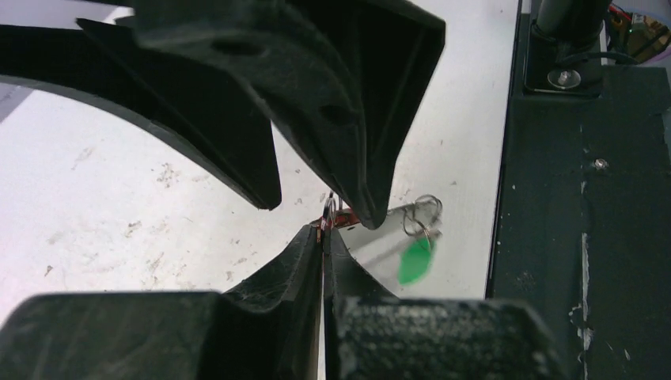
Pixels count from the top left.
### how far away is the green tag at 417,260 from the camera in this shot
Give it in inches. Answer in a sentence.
The green tag at 417,260 lies at roughly 11.3 in from the camera.

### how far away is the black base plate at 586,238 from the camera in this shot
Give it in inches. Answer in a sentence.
The black base plate at 586,238 lies at roughly 10.7 in from the camera.

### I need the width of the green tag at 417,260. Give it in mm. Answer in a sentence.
The physical width of the green tag at 417,260 comes out to 25 mm.

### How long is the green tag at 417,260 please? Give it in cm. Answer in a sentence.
A ruler laid along the green tag at 417,260 would read about 3.9 cm.

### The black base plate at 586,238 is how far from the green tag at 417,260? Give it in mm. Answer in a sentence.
The green tag at 417,260 and the black base plate at 586,238 are 135 mm apart.

